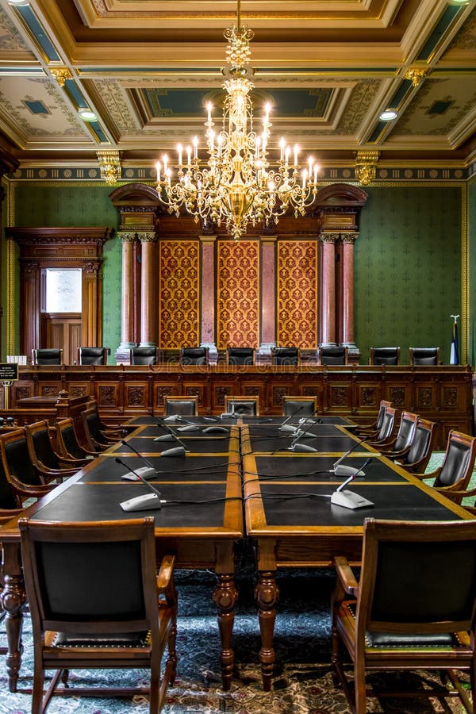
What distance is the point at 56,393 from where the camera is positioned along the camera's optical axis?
725cm

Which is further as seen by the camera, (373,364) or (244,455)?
(373,364)

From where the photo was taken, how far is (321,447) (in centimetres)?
364

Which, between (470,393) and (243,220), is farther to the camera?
(470,393)

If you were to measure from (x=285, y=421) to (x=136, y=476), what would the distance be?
7.75ft

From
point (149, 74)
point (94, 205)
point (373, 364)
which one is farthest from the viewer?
point (94, 205)

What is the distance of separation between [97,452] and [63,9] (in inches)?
195

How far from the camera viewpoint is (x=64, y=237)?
981 centimetres

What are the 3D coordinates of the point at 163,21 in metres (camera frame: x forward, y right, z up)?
(6.18, -0.87, 3.88)

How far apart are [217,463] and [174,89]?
6.33 m

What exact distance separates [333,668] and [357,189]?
28.3ft

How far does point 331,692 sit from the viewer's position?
6.81 ft

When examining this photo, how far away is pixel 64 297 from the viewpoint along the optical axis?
12.1m

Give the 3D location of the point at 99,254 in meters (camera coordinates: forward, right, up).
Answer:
(9.89, -2.56, 1.90)

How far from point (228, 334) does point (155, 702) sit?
8.53 m

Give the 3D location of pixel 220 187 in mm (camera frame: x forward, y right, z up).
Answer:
(5141, -171, 1626)

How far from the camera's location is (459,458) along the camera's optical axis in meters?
3.10

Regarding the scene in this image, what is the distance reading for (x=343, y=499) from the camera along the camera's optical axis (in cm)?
222

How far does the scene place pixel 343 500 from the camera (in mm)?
2215

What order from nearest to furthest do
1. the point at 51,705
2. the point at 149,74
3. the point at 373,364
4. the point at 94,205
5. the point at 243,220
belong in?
the point at 51,705
the point at 243,220
the point at 149,74
the point at 373,364
the point at 94,205

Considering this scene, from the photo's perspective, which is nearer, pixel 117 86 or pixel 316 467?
pixel 316 467

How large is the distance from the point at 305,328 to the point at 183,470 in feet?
24.2

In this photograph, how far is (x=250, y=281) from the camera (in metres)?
10.0
